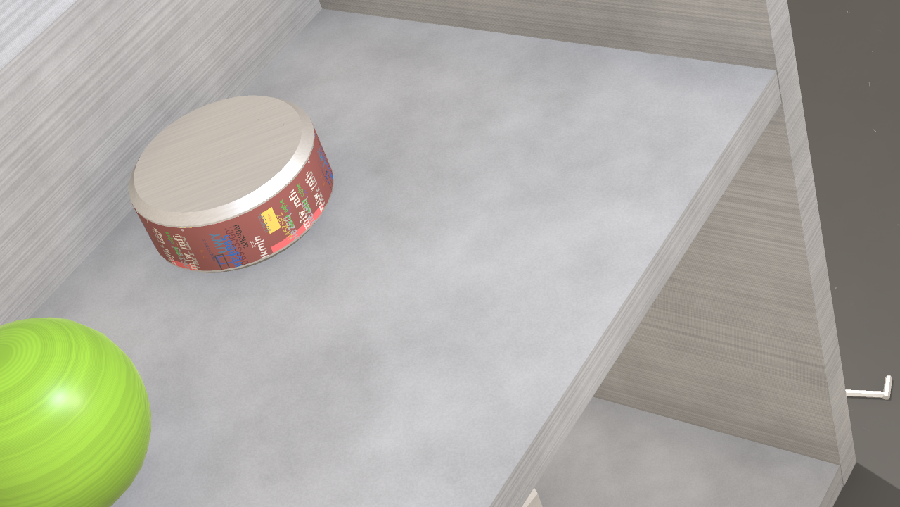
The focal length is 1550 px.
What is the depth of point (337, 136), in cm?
71.3
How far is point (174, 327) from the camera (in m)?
0.645
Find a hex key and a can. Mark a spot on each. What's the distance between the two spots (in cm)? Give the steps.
Hex key: pixel (873, 393), depth ≈ 88.3 cm
Can: pixel (231, 184), depth ≈ 64.8 cm
Offset across the image ≈ 35.0 cm
Depth offset = 88.3 − 64.8 = 23.5 cm
Total distance = √(offset across the image² + depth offset²) = √(35.0² + 23.5²) = 42.2 cm
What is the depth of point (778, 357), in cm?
79.9
